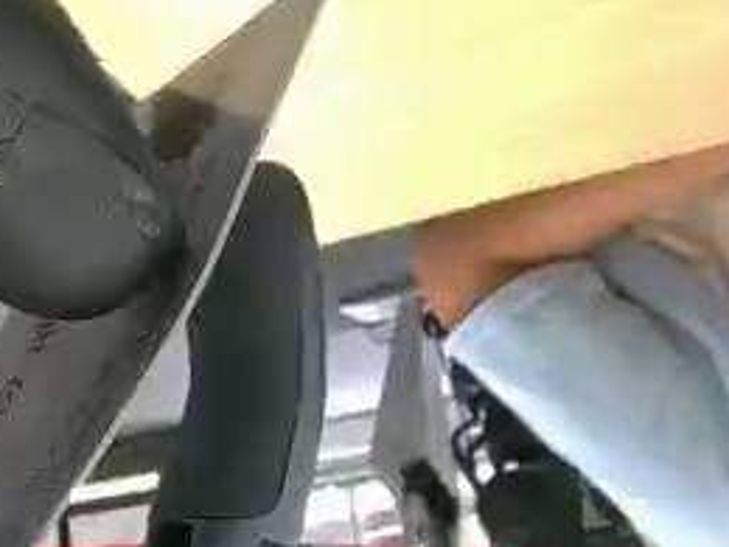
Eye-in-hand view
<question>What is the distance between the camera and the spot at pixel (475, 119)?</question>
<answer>I'd say 59.5 cm.</answer>
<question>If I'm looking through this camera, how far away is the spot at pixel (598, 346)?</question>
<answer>Estimated at 80.9 cm.</answer>
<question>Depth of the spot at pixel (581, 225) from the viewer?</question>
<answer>Somewhere near 82.6 cm.</answer>
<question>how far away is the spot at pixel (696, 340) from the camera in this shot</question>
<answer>Somewhere near 81.1 cm.</answer>
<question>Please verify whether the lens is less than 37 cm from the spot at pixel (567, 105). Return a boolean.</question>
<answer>False</answer>
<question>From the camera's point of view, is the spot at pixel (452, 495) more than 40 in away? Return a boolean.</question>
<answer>True</answer>
